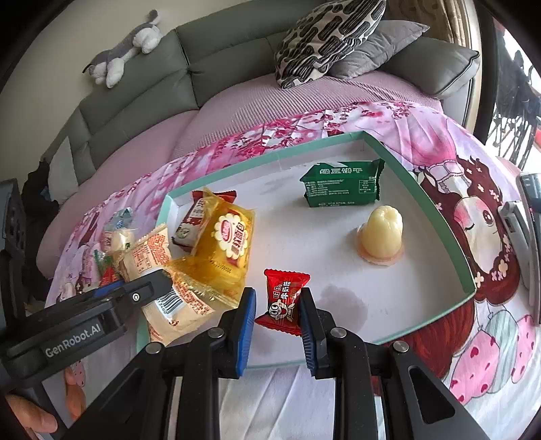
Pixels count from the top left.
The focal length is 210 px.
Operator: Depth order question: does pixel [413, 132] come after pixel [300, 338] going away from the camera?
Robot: yes
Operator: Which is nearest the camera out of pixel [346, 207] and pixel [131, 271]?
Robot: pixel [131, 271]
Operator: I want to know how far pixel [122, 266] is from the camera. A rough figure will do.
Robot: about 145 mm
